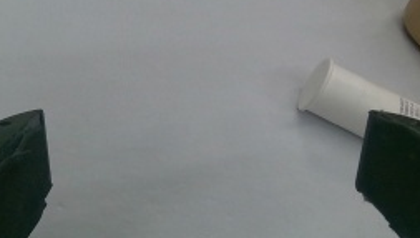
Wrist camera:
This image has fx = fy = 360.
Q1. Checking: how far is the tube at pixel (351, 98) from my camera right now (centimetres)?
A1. 16.7

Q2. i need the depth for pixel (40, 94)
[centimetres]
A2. 14.8

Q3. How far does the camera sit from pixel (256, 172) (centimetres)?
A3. 15.8

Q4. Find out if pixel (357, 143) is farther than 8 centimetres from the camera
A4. yes

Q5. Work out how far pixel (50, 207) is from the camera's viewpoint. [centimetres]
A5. 12.5

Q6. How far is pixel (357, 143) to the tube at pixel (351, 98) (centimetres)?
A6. 2.7

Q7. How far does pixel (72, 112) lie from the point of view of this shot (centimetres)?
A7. 14.8

